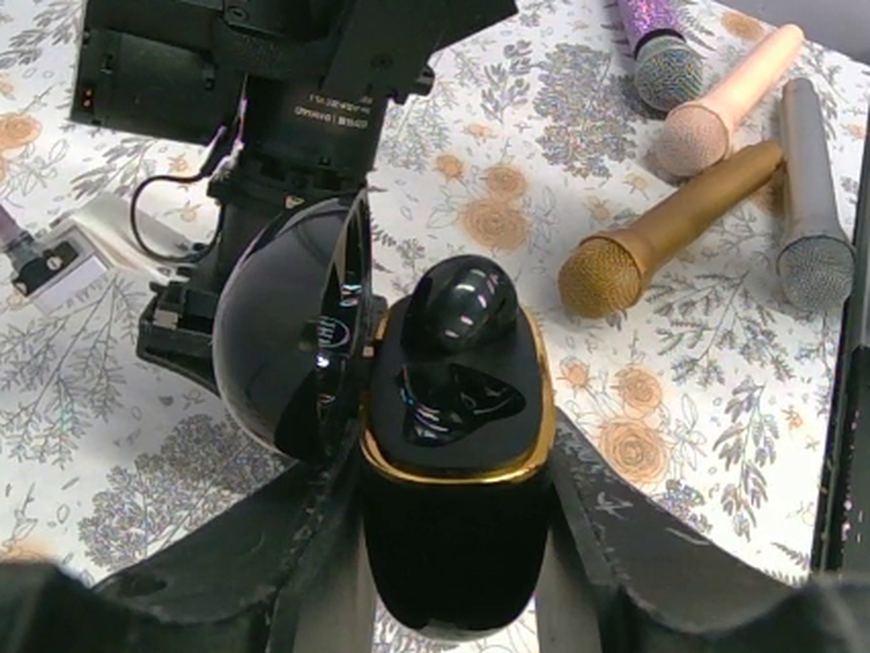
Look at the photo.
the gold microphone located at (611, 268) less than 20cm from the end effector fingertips No.
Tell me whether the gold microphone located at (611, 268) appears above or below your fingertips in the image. Above.
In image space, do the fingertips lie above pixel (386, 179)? No.
